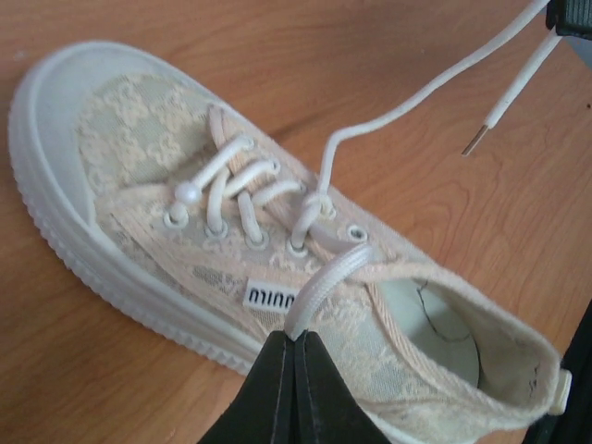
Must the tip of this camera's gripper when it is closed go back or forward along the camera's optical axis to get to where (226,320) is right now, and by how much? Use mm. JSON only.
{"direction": "forward", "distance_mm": 37}

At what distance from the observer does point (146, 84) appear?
0.502 feet

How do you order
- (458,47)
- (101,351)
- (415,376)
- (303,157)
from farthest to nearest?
(458,47)
(303,157)
(101,351)
(415,376)

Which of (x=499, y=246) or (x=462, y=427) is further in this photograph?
(x=499, y=246)

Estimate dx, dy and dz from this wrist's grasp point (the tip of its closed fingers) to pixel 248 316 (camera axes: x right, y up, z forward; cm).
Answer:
(-1.6, 0.1, 3.4)

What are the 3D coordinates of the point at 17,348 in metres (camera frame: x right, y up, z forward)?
(-0.110, -0.049, 0.142)

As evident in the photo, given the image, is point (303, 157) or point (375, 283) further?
point (303, 157)

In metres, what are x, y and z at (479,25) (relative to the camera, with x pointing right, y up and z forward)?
(0.203, 0.215, 0.387)

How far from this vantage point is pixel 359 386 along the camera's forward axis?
129 mm

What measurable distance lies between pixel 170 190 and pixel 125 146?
32 millimetres

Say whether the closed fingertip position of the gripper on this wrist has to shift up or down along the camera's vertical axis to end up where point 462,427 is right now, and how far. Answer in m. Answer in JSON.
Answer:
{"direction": "down", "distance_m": 0.042}

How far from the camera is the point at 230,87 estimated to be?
22.9cm

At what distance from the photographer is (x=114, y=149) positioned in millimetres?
141

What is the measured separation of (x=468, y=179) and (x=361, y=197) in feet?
0.355

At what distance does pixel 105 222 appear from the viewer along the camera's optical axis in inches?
5.01

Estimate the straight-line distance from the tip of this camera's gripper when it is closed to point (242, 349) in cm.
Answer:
4.8

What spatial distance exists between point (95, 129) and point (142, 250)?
5.0cm

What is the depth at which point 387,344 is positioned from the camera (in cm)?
13.0

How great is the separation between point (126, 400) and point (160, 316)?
0.042 meters

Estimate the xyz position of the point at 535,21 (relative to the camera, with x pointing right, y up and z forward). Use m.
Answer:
(0.301, 0.251, 0.445)

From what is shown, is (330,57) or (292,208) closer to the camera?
(292,208)

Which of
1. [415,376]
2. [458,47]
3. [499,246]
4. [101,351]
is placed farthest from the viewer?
[458,47]

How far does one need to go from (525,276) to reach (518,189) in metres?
0.080

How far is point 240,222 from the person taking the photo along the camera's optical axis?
13.9cm

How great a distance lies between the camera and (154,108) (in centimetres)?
15.3

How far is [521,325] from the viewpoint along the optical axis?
0.137 m

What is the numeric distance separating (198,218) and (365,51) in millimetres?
232
